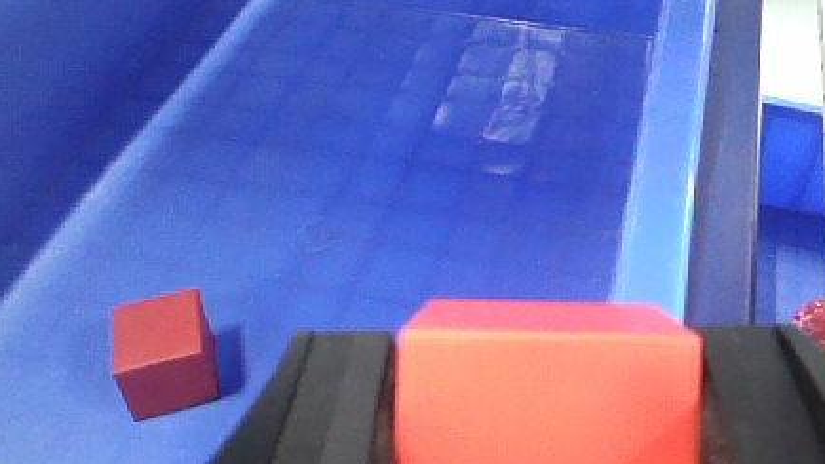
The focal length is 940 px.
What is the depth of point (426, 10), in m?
0.64
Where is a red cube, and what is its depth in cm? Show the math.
Location: (166, 371)
Edges: (148, 298), (176, 409)
Apparent size = sqrt((176 - 148)^2 + (409 - 298)^2) = 114 px
Physical size ≈ 4.8 cm
Distance = focal length * physical size / apparent size = 940 * 4.8 / 114 = 39.6 cm
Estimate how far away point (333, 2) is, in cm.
65.1
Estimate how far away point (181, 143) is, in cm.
53.7
